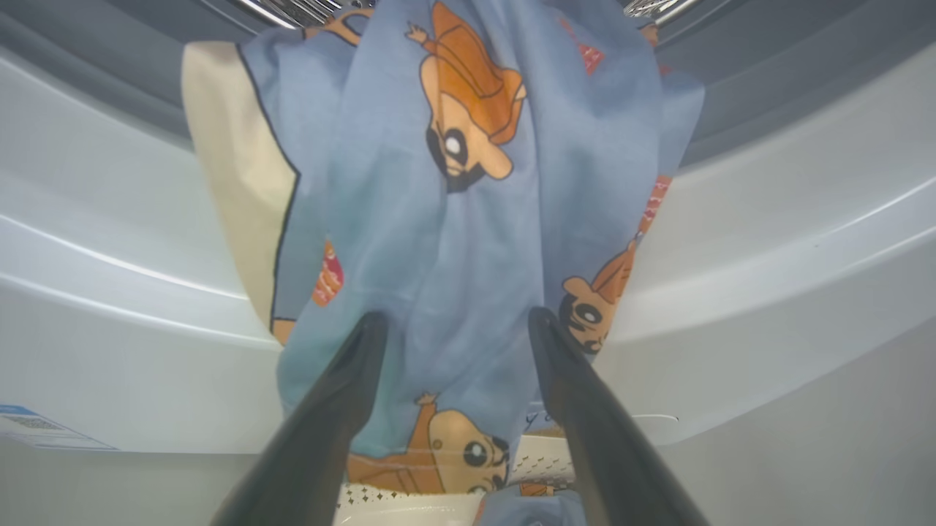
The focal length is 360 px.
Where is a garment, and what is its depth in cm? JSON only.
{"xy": [436, 137], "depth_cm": 9.1}
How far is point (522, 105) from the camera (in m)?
0.10
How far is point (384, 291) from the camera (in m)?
0.10
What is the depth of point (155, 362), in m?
0.18
